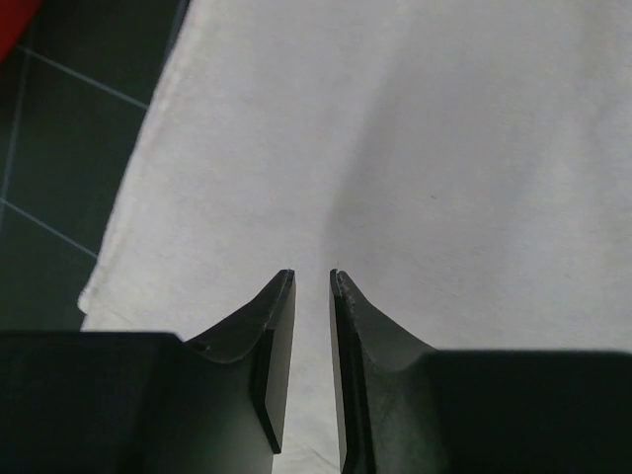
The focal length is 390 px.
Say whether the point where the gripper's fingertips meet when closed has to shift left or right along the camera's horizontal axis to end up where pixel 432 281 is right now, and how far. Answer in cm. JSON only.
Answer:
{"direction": "right", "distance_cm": 6.1}

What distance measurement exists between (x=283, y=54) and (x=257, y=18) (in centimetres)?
2.4

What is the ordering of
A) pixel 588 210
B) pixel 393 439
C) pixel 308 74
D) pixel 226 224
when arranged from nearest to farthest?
pixel 393 439
pixel 588 210
pixel 308 74
pixel 226 224

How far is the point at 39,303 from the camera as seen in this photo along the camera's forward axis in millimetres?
284

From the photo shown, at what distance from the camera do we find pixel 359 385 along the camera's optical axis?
6.0 cm

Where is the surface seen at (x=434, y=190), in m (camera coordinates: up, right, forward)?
(0.023, 0.057, 0.188)

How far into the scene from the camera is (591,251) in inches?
6.78

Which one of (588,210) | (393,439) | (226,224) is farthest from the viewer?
(226,224)

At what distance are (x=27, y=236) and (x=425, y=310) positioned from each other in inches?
10.96

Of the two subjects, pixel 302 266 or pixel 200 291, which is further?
pixel 200 291

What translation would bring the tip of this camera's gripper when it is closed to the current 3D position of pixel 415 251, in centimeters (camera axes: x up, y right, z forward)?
(1.1, 5.2, 4.6)

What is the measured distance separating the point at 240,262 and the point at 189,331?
0.062 m

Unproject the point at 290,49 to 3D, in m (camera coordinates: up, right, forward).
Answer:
(0.096, -0.014, 0.197)

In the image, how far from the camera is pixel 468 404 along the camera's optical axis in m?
0.031

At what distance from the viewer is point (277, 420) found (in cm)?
10.2

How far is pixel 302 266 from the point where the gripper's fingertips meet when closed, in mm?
66

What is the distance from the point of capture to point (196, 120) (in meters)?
0.220

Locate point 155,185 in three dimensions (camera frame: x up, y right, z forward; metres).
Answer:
(0.031, -0.099, 0.235)

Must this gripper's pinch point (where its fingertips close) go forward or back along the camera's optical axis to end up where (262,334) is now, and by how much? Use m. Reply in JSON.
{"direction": "back", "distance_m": 0.064}

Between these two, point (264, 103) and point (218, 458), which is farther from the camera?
point (264, 103)

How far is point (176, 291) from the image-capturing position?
0.800 ft

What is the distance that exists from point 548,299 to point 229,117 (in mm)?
187

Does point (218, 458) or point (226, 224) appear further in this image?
point (226, 224)

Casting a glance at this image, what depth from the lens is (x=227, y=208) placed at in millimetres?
223

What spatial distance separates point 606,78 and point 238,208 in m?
0.184

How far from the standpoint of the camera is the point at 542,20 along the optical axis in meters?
0.163

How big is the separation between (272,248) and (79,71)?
0.542 feet
